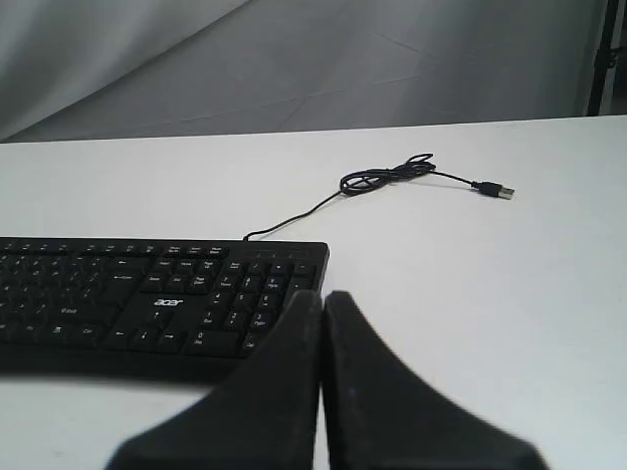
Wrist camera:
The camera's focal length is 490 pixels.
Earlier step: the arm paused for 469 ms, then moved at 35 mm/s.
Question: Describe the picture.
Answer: A black Acer keyboard lies on a white surface with its partly coiled USB cable stretched out behind it, and a blurry dark shape pokes up at the bottom edge.

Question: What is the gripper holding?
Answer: The gripper doesn't appear to be holding anything.

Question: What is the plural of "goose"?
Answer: Geese

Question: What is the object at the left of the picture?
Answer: A black keyboard

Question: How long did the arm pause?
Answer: 469 ms

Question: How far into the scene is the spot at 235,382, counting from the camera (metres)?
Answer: It's about 0.076 m away.

